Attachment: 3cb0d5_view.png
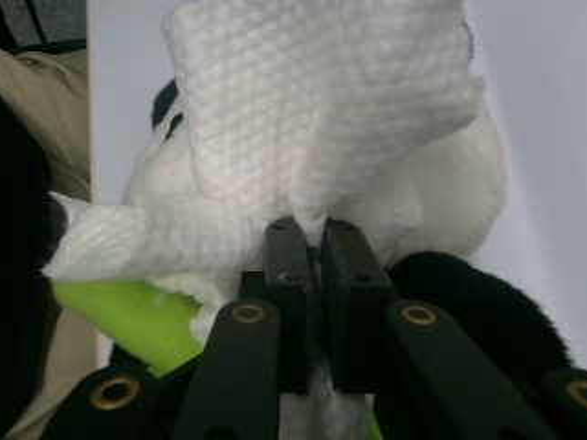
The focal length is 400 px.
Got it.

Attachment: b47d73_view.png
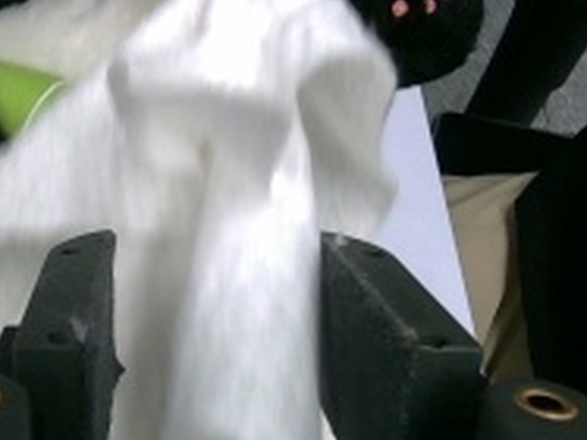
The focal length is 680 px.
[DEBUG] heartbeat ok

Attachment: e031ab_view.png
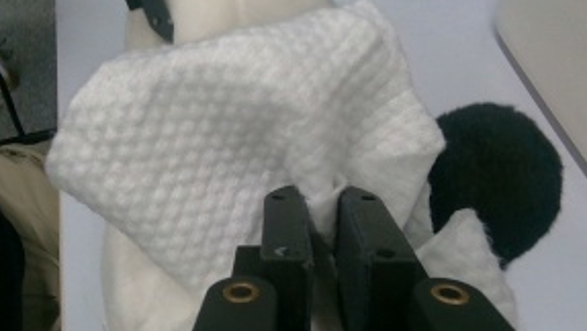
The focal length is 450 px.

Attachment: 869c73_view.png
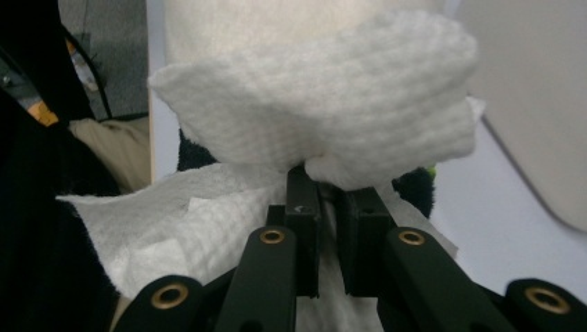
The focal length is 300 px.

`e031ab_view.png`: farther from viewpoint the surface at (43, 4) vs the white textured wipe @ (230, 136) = the surface at (43, 4)
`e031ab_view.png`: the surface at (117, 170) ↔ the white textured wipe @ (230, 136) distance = 1.1 in
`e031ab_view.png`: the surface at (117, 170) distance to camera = 4.2 in
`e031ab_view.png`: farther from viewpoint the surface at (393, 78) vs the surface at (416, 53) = the surface at (416, 53)
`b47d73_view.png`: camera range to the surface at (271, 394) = 3.4 in
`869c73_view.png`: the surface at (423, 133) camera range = 2.9 in
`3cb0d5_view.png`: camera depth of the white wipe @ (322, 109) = 3.7 in
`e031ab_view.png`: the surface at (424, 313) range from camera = 2.5 in
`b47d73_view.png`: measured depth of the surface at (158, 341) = 3.8 in
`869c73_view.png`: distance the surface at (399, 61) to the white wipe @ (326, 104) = 0.8 in
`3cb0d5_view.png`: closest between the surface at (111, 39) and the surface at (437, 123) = the surface at (437, 123)
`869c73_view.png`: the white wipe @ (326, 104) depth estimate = 3.0 in
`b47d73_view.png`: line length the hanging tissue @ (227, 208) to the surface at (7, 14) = 3.8 in
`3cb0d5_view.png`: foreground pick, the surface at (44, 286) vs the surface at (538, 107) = the surface at (538, 107)
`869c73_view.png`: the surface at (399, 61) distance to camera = 2.8 in
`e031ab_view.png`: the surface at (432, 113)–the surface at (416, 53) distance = 2.2 in
